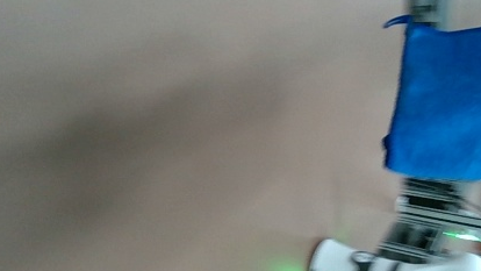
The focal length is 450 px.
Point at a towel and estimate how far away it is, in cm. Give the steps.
Pixel: (466, 109)
Edge pixels: (466, 179), (469, 29)
Size in the image = √((469 − 466)² + (179 − 29)²) = 150 px
Physical size ≈ 15.5 cm
Distance = focal length × physical size ÷ size in the image = 450 × 15.5 ÷ 150 = 46.5 cm
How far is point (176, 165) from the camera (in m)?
0.661
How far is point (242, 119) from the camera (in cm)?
78.6
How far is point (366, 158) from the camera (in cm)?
133.9
